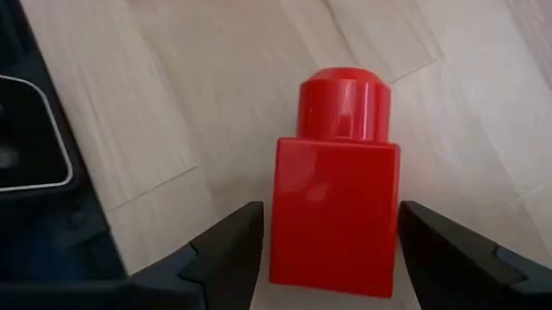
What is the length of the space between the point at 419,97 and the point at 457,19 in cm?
2.7

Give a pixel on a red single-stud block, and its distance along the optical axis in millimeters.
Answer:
(336, 201), 78 millimeters

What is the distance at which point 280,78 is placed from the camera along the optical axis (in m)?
0.12

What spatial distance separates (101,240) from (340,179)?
10.3 centimetres

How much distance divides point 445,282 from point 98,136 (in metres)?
0.13

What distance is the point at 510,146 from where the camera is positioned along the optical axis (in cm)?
9.8

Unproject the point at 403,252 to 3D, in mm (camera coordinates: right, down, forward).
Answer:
(39, 30, 99)

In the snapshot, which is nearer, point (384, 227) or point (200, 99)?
point (384, 227)

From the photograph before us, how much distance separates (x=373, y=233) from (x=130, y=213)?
95mm

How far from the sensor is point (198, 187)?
12.4 cm

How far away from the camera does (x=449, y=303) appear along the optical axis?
2.91 inches

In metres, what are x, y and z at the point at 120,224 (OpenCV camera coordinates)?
(-0.059, 0.026, 0.133)

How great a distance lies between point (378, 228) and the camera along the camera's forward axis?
76mm

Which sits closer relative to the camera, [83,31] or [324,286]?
[324,286]

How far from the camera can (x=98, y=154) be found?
0.445ft

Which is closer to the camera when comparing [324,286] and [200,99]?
[324,286]

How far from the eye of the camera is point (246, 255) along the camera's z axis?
0.08 m

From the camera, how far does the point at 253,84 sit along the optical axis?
4.71 inches
